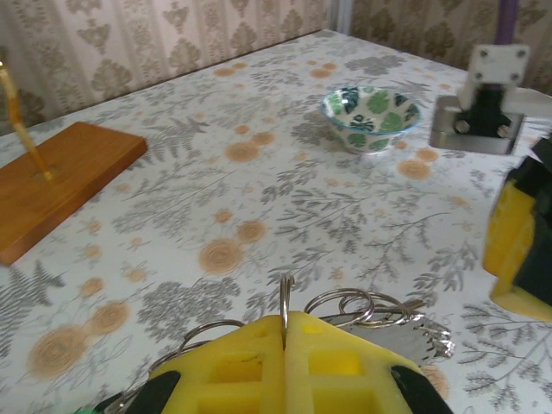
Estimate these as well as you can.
The image puts the spot at pixel (316, 256) at a depth of 32 centimetres.
The image puts the bowl at (372, 116) at a depth of 47 centimetres.
The z-distance from the camera to the spot at pixel (109, 124) is 50 centimetres.
